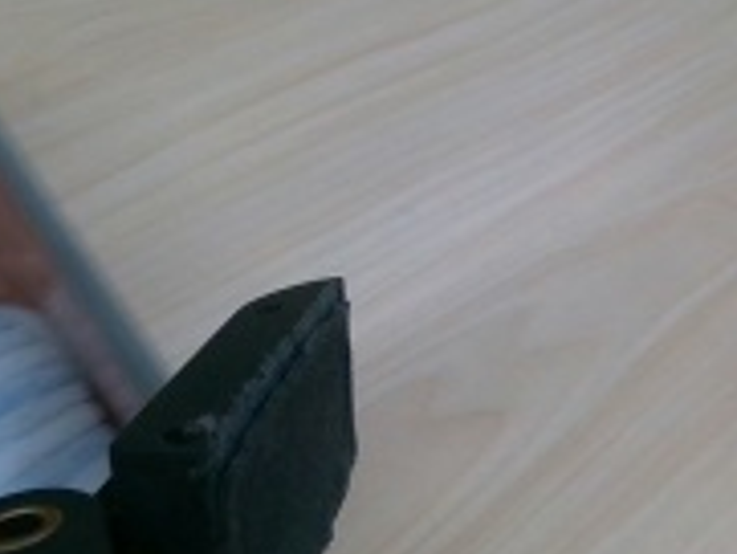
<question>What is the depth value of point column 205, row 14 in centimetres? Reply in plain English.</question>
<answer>33.3 centimetres from the camera.</answer>
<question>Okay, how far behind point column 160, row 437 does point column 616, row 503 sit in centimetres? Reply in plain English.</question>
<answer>By about 18.8 centimetres.</answer>
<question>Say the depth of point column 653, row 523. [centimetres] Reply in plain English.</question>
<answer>25.8 centimetres.</answer>
